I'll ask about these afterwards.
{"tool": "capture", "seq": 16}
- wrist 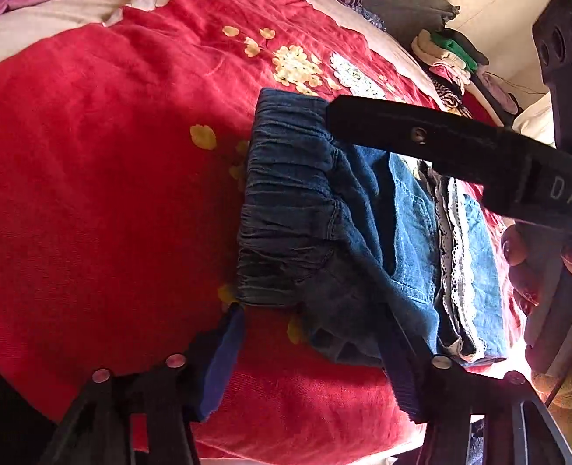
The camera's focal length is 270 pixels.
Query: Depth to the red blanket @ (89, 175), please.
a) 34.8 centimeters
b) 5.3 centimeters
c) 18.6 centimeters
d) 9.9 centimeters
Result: d
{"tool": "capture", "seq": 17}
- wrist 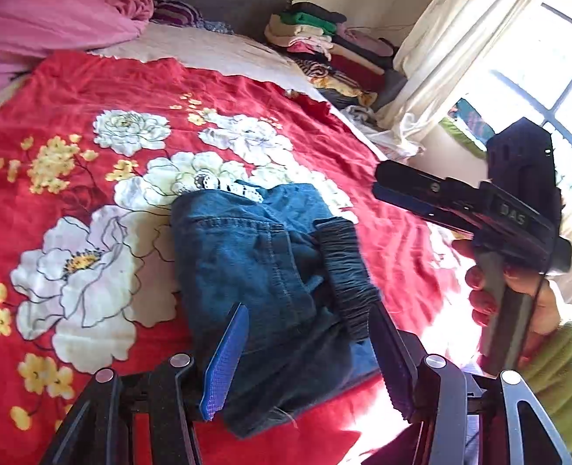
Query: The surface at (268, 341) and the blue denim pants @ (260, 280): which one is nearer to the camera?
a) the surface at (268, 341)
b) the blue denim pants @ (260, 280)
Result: a
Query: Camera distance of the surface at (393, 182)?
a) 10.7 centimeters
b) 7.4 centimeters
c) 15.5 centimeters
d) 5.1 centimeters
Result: c
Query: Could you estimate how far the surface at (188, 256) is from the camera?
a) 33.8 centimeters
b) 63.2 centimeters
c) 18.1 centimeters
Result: c
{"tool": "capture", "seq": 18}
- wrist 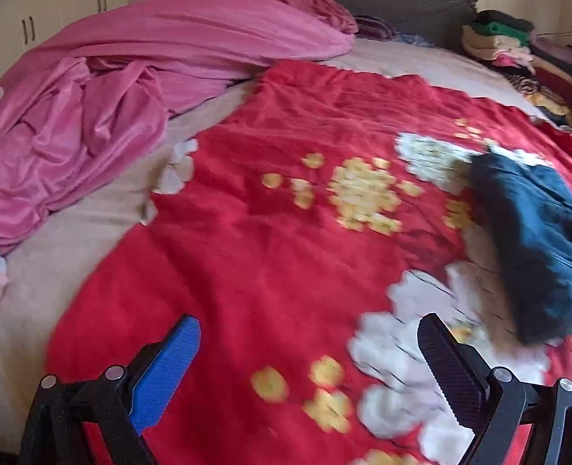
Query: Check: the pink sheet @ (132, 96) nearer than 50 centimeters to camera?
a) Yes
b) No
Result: a
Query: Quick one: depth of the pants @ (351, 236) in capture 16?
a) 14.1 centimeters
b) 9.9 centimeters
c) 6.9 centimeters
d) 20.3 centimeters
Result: b
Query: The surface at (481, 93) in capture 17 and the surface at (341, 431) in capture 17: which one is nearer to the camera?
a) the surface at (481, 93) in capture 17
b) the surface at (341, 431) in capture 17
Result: b
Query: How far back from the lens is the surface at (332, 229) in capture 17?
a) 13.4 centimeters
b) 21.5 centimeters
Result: b
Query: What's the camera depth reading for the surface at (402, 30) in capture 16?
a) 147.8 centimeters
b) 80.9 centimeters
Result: a
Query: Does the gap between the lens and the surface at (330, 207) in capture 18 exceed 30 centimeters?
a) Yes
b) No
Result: b
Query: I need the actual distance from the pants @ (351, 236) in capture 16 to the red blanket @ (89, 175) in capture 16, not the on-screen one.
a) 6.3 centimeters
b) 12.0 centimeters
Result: b
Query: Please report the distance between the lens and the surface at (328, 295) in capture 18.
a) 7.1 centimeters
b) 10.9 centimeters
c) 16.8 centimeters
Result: c
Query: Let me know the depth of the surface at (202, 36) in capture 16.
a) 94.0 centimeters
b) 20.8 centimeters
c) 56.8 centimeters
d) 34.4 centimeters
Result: b
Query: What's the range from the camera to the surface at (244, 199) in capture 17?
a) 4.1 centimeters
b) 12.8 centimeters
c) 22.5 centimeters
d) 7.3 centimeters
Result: c
